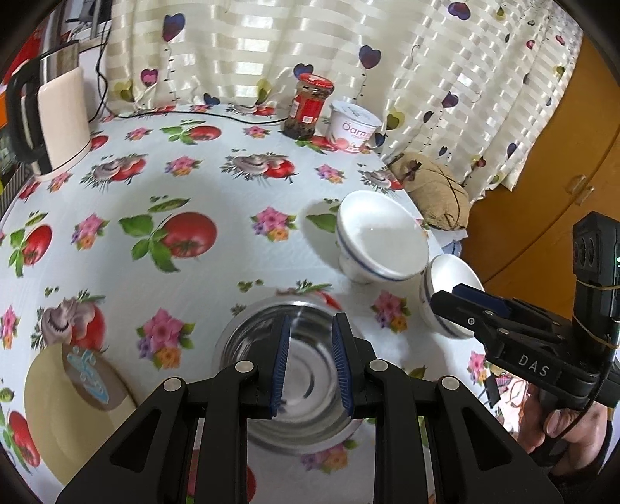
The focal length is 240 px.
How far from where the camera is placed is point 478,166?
67.6cm

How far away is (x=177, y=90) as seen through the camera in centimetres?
36.3

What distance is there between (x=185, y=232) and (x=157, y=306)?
92 millimetres

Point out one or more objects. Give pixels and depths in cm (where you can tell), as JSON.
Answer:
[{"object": "red-lidded jar", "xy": [307, 106], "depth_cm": 37.3}, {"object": "steel bowl", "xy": [238, 342], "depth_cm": 16.6}, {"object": "yoghurt tub", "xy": [354, 128], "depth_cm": 41.3}, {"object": "kettle", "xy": [55, 113]}]

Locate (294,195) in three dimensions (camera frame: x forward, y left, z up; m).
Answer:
(0.329, 0.020, 0.091)

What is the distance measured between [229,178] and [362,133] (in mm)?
285

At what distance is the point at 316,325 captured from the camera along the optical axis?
8.03 inches

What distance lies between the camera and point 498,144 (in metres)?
0.569

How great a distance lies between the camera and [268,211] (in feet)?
0.973

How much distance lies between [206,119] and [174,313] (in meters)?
0.411

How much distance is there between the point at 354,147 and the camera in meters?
0.457

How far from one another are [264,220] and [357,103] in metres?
0.461

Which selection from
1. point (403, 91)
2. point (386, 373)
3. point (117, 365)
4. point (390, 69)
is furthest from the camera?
point (403, 91)

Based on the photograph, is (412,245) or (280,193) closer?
(412,245)

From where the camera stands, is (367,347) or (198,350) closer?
(367,347)

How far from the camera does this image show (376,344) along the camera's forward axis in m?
0.235

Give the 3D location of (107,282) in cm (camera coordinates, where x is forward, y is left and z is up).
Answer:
(17.9, 20.5, -2.2)

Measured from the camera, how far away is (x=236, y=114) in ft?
1.449
